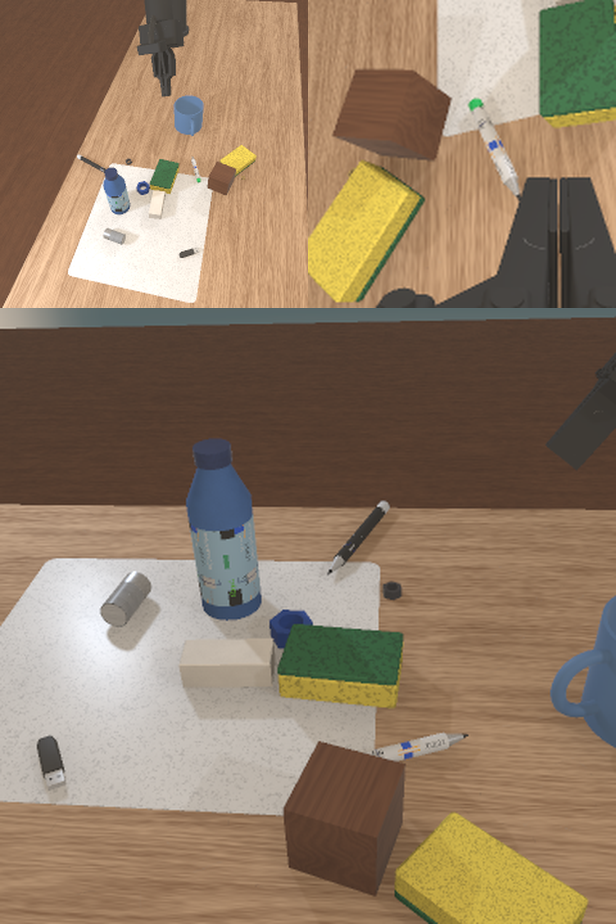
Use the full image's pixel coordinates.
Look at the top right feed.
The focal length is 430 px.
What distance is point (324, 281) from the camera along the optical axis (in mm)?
351

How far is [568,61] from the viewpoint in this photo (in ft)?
0.96

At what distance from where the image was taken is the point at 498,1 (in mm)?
380

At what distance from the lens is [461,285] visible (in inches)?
12.71

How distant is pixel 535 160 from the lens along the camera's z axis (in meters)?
0.32

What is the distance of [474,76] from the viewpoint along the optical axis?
14.52 inches

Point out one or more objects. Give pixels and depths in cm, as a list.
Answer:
- sponge [581, 63]: 28.8 cm
- marker [496, 147]: 32.6 cm
- block [394, 114]: 32.5 cm

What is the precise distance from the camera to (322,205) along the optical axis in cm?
41.0

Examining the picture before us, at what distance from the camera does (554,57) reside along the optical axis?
0.986 feet
